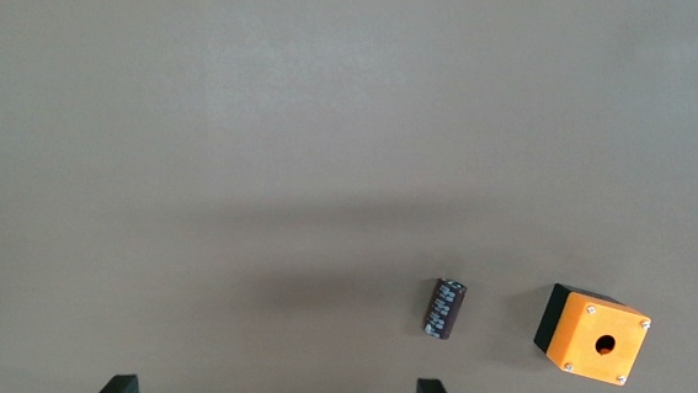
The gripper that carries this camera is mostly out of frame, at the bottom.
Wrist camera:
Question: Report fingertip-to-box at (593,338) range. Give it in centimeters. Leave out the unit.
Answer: 44

